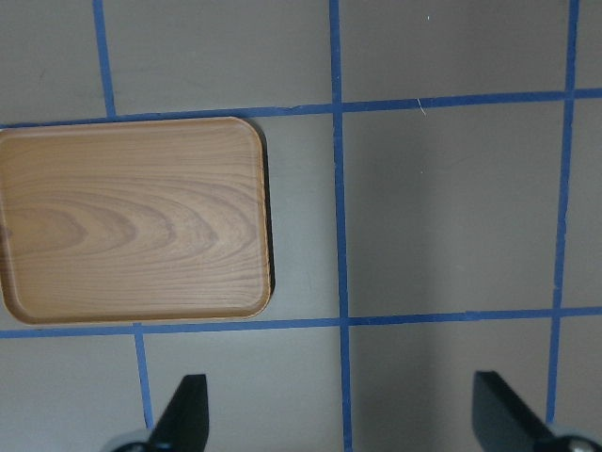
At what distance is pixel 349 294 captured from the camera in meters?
0.496

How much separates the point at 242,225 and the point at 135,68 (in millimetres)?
198

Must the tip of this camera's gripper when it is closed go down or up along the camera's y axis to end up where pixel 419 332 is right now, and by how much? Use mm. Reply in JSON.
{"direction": "down", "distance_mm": 66}

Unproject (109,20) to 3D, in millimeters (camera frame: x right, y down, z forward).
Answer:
(-202, -211, 447)

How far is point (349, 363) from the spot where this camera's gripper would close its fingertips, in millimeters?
368

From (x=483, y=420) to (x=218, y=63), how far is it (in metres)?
0.416

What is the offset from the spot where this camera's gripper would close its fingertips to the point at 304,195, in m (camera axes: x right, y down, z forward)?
(-0.013, -0.091, 0.315)

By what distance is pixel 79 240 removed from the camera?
1.606 ft

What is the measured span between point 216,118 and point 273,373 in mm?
299

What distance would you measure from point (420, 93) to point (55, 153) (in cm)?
39.6

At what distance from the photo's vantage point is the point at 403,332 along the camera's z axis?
19.79 inches

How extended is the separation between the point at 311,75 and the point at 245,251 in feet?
0.663

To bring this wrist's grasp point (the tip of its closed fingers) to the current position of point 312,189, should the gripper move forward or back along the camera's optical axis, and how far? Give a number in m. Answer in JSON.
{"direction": "forward", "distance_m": 0.314}

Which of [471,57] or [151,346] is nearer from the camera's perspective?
[471,57]

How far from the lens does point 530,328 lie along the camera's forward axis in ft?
1.635

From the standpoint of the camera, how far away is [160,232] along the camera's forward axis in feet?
1.593

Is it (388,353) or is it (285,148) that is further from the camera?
(388,353)

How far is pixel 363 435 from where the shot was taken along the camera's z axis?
0.529m

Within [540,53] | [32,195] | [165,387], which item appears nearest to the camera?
[540,53]

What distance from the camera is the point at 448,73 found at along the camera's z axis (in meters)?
0.449

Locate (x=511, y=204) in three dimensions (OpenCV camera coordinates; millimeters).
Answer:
(224, -22, 473)

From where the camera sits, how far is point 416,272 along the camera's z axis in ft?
1.605

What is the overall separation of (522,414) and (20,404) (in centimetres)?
60.6

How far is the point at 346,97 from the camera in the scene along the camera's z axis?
456mm

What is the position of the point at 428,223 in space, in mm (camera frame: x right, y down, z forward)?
(135, -2, 479)

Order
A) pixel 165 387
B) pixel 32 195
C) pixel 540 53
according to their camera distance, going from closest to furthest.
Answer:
pixel 540 53
pixel 32 195
pixel 165 387

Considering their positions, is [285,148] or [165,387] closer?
[285,148]
